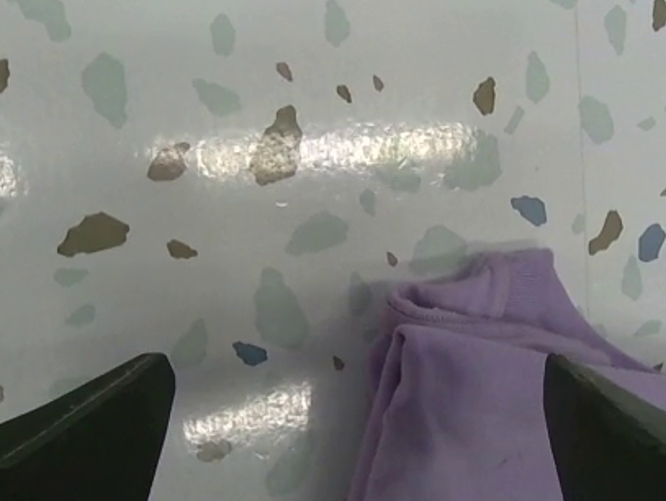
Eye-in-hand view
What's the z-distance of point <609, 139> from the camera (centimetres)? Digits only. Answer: 22.9
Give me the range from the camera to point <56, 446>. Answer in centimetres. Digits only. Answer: 9.9
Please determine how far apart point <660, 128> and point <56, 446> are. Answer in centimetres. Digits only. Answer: 22.8
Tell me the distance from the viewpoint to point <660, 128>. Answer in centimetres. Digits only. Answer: 23.5
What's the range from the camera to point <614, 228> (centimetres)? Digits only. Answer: 23.2
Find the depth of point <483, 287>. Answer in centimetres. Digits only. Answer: 21.3
